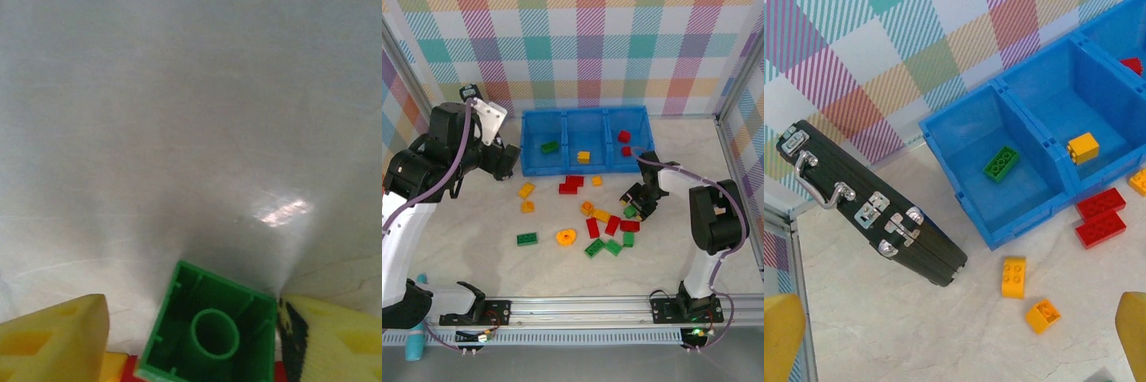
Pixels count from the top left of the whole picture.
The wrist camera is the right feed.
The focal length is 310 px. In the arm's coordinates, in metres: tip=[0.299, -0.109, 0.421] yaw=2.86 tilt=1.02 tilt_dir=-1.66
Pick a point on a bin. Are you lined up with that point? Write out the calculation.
Bin: at (1057, 148)
Where the gripper would land if lowered vertically: (1044, 360)
Offset right in the image ~ 0.061 m
Offset up in the image ~ 0.259 m
Image right, in the arm's axes = (cos(yaw), sin(yaw)) = (cos(2.86), sin(2.86)) = (-0.961, 0.278)
Image up, in the arm's axes = (-sin(yaw), cos(yaw)) = (-0.278, -0.961)
Move = offset right * image right + offset up * image up = 0.061 * (-0.961, 0.278) + 0.259 * (-0.278, -0.961) = (-0.131, -0.232) m
New position = tip + move = (0.299, -0.109) + (-0.131, -0.232) = (0.168, -0.341) m
Distance to move = sqrt((-0.131)**2 + (-0.232)**2) = 0.266 m
Lined up (within 0.02 m)? 0.266 >= 0.02, so no
